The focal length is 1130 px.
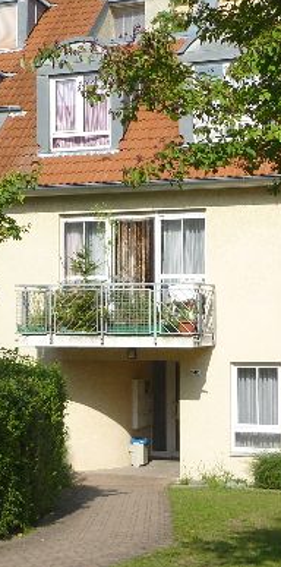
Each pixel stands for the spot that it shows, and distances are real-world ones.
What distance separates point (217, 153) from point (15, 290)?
12.8 meters

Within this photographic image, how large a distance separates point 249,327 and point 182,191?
2942 mm

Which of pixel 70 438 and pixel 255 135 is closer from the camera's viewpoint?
pixel 255 135

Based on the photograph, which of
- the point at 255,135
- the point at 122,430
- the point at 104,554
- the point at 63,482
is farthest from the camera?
the point at 122,430

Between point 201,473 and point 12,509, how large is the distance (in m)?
7.58

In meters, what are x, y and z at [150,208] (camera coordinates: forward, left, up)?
(22.38, -0.19, 1.48)

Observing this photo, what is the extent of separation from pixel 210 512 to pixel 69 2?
14.6m

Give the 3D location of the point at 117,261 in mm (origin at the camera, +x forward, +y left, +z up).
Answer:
(22732, 458, 443)

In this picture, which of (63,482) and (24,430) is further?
(63,482)

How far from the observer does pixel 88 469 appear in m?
23.1

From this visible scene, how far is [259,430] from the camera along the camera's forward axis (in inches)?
853

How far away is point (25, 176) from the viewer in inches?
551

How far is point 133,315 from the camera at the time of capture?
70.2 feet

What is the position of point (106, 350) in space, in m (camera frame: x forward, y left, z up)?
(22.72, 0.69, -1.36)

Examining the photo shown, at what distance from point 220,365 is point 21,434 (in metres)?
7.32

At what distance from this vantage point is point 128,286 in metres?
21.9

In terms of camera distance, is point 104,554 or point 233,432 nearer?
point 104,554

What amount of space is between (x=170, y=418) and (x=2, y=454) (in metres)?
11.3

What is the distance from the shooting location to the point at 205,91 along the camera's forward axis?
11282 mm

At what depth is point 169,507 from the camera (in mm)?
18017

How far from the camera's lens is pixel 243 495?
19.6 meters

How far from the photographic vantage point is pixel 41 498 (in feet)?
53.8

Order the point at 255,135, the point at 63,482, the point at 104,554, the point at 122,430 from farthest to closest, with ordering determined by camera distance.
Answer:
1. the point at 122,430
2. the point at 63,482
3. the point at 104,554
4. the point at 255,135
